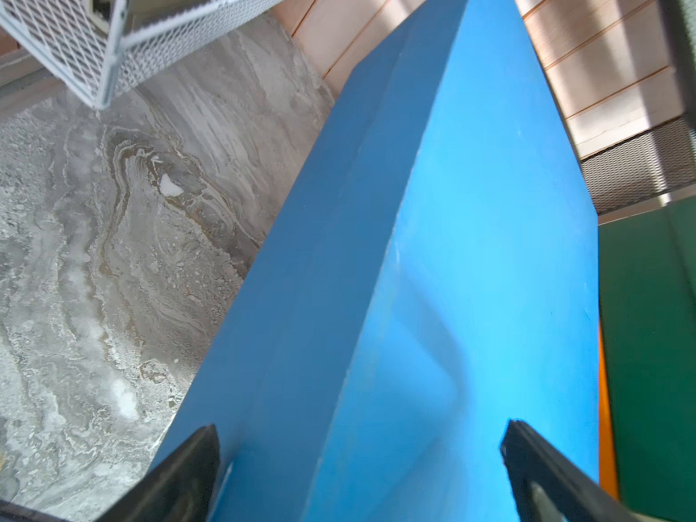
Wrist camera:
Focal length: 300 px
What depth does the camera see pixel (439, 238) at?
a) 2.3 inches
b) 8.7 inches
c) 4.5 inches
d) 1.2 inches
c)
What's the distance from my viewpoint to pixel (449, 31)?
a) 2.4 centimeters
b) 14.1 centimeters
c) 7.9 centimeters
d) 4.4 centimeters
b)
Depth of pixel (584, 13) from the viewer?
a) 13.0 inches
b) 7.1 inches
a)
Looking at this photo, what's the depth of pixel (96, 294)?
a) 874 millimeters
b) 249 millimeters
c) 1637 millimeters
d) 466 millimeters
b)
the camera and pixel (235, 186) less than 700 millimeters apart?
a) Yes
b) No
a)
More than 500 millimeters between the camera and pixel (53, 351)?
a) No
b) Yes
a)
